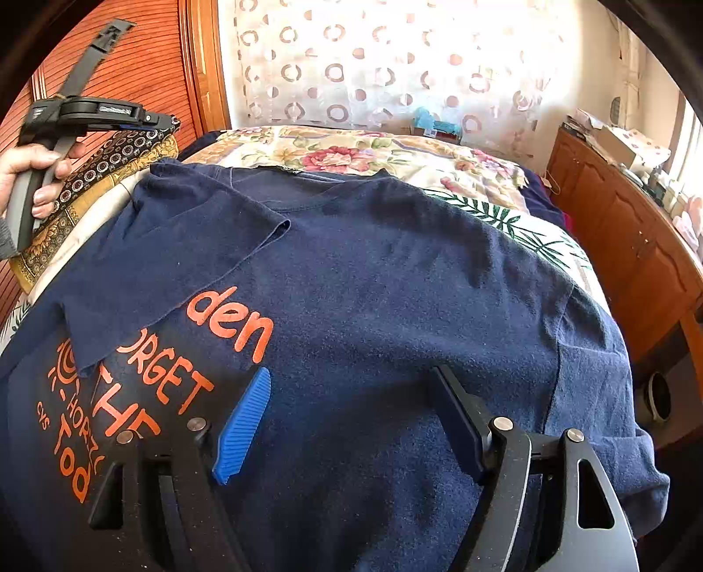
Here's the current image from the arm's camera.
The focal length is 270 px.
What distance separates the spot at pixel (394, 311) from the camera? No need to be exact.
16 centimeters
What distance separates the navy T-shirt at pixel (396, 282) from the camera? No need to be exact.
17 centimeters
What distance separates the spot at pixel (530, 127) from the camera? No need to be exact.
122 centimeters
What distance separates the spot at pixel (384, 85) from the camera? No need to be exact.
134 centimeters
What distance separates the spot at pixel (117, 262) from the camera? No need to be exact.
17 centimeters
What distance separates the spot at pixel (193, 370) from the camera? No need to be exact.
13 centimeters
